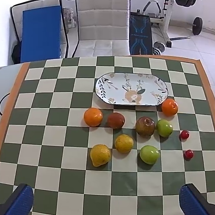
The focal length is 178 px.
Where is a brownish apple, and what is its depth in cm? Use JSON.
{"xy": [145, 126], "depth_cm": 54.2}
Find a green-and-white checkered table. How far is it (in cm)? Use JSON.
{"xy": [58, 197], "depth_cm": 49.9}
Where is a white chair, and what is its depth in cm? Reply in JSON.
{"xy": [102, 22], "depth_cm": 116.0}
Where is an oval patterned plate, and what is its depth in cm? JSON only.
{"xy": [131, 88], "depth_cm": 66.7}
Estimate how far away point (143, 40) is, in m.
1.683
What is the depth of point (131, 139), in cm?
54.1
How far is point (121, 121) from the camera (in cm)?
56.3
